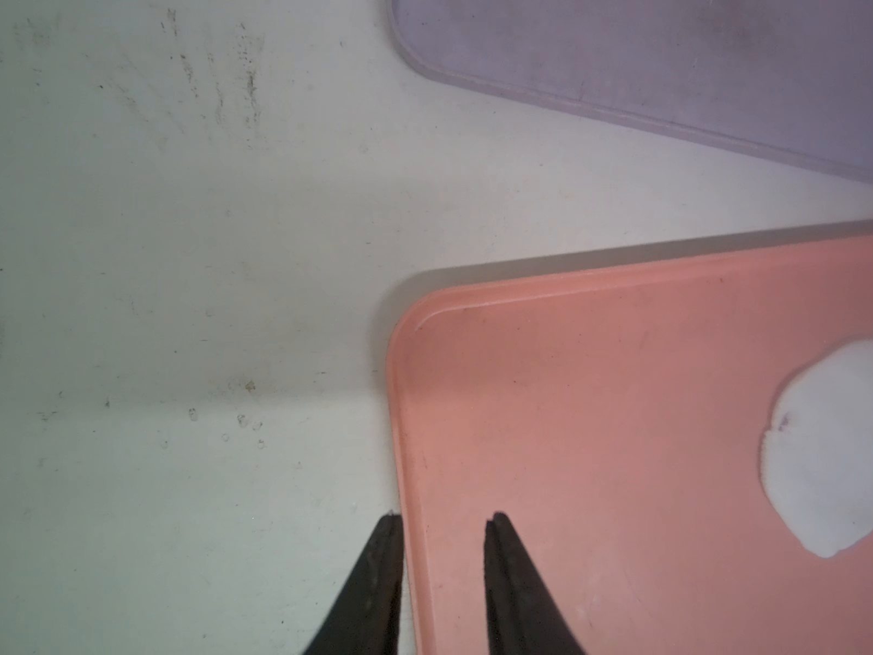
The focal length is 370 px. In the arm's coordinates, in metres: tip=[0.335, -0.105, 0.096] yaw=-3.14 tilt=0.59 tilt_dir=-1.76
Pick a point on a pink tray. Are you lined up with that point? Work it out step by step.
Pink tray: pixel (585, 392)
Going straight down, the gripper lands at: (427, 451)
Gap right in the picture ≈ 0.082 m
Gap up in the picture ≈ 0.027 m
Picture right, in the arm's axes = (cos(yaw), sin(yaw)) = (cos(-3.14), sin(-3.14)) = (-1.000, -0.002)
Picture up, in the arm's axes = (-sin(yaw), cos(yaw)) = (0.002, -1.000)
Move = gap right × picture right + gap up × picture up = 0.082 × (-1.000, -0.002) + 0.027 × (0.002, -1.000) = (-0.082, -0.027) m
Target = tip + move = (0.335, -0.105) + (-0.082, -0.027) = (0.253, -0.132) m
Length of the move = √((-0.082)² + (-0.027)²) = 0.086 m
Lined up (within 0.02 m)? 0.086 ≥ 0.02, so no
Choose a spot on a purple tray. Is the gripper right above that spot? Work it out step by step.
Purple tray: pixel (836, 87)
Going straight down, the gripper lands at: (427, 451)
Gap right in the picture ≈ 0.244 m
Gap up in the picture ≈ 0.194 m
Picture right, in the arm's axes = (cos(yaw), sin(yaw)) = (cos(-3.14), sin(-3.14)) = (-1.000, -0.002)
Picture up, in the arm's axes = (-sin(yaw), cos(yaw)) = (0.002, -1.000)
Move = gap right × picture right + gap up × picture up = 0.244 × (-1.000, -0.002) + 0.194 × (0.002, -1.000) = (-0.244, -0.194) m
Target = tip + move = (0.335, -0.105) + (-0.244, -0.194) = (0.091, -0.299) m
Length of the move = √((-0.244)² + (-0.194)²) = 0.312 m
Lined up (within 0.02 m)? 0.312 ≥ 0.02, so no
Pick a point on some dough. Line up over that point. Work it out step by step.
Dough: pixel (857, 446)
Going straight down, the gripper lands at: (427, 451)
Gap right in the picture ≈ 0.235 m
Gap up in the picture ≈ -0.002 m
Picture right, in the arm's axes = (cos(yaw), sin(yaw)) = (cos(-3.14), sin(-3.14)) = (-1.000, -0.002)
Picture up, in the arm's axes = (-sin(yaw), cos(yaw)) = (0.002, -1.000)
Move = gap right × picture right + gap up × picture up = 0.235 × (-1.000, -0.002) + (-0.002) × (0.002, -1.000) = (-0.235, 0.002) m
Target = tip + move = (0.335, -0.105) + (-0.235, 0.002) = (0.100, -0.103) m
Length of the move = √((-0.235)² + 0.002²) = 0.235 m
Lined up before moving (within 0.02 m)? 0.235 ≥ 0.02, so no
